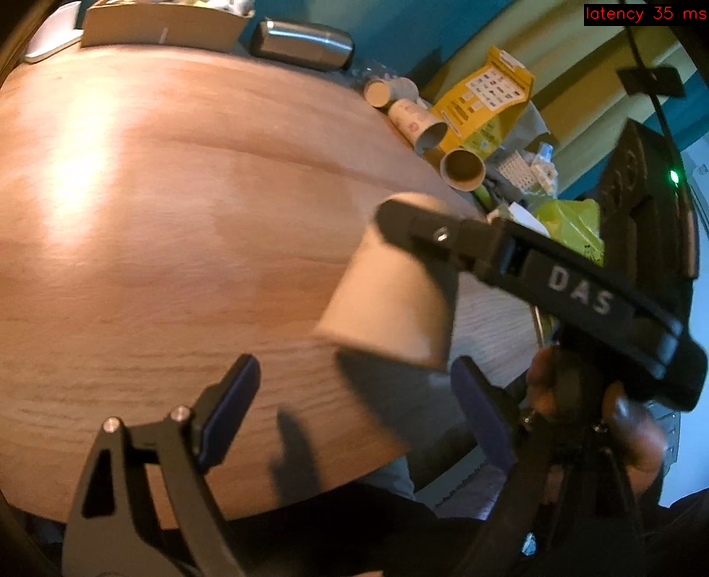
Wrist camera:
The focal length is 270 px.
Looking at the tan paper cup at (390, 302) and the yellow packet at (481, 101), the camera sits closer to the tan paper cup.
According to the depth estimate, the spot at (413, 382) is 7.7 in from the camera.
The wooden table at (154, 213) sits 5.0 in from the camera.
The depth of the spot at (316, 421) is 5.6 in.
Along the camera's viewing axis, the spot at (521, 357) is 13.0 in out.
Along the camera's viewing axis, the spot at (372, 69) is 15.2 in out.
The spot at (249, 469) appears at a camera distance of 4.3 in.
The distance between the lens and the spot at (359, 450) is 5.8 in.
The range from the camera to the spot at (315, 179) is 8.9 in.
